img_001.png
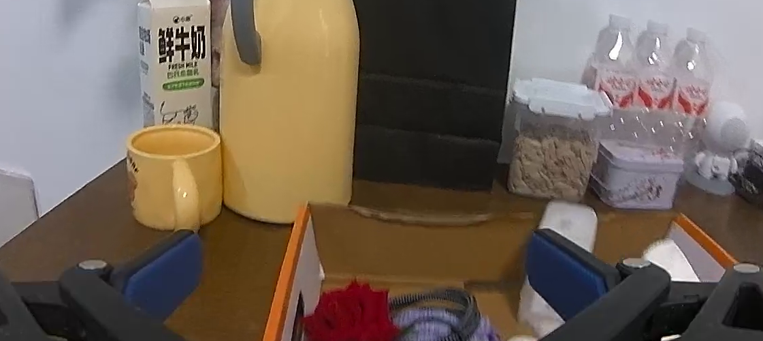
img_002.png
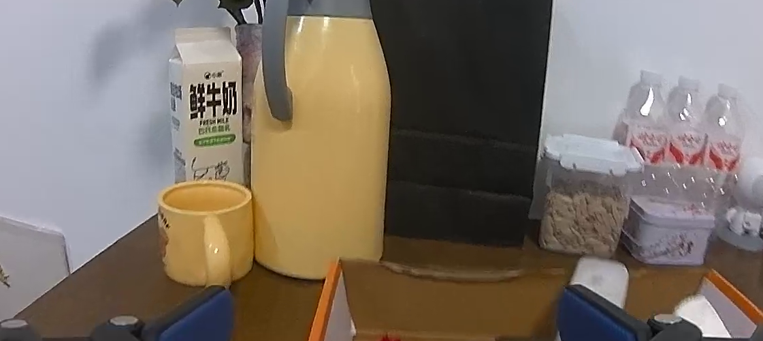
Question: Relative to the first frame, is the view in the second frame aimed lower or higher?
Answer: higher

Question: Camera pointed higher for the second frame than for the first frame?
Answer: yes

